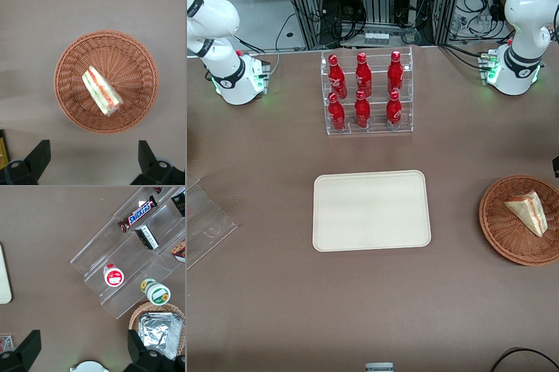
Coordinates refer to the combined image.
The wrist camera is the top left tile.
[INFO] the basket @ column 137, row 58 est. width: 29.0 cm
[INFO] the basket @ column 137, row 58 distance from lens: 42.7 cm
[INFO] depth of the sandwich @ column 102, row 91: 37.4 cm
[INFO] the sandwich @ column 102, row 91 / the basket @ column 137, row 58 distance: 14.7 cm
